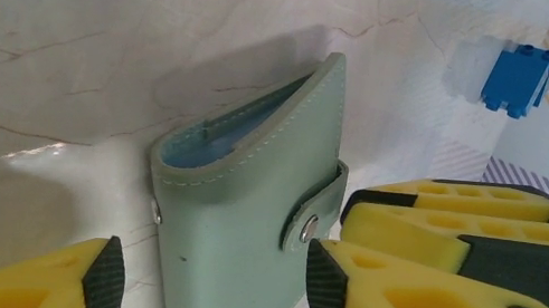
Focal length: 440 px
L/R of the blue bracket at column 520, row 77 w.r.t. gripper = Right.
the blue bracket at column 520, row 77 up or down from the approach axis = Down.
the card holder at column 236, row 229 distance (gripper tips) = 0.020m.
